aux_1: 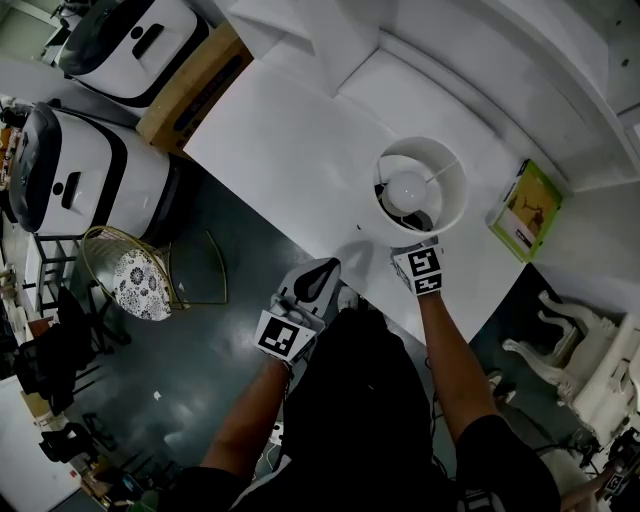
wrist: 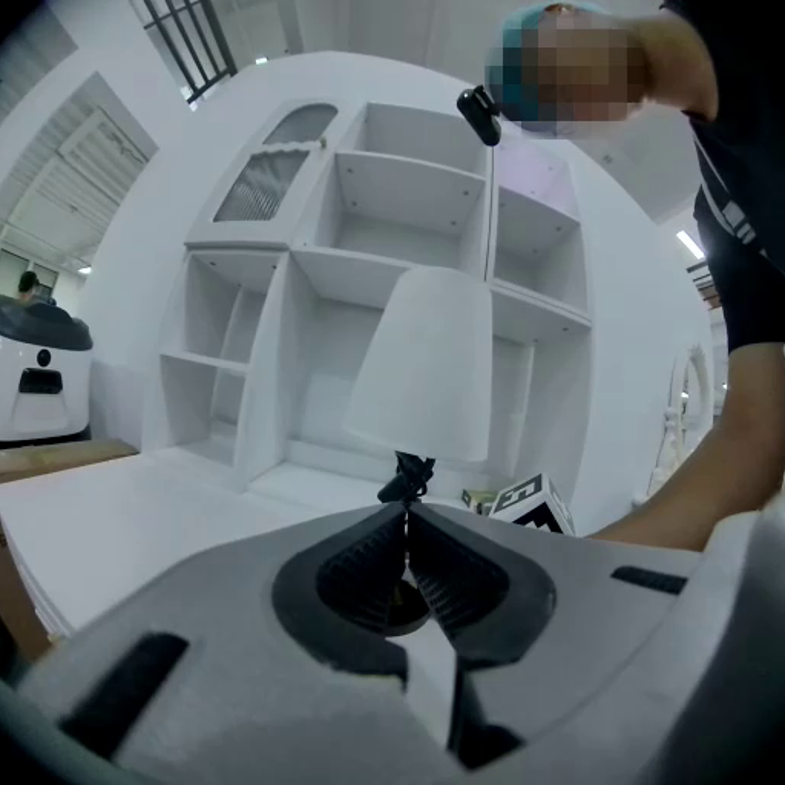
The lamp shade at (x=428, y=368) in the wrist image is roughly 111 millimetres across.
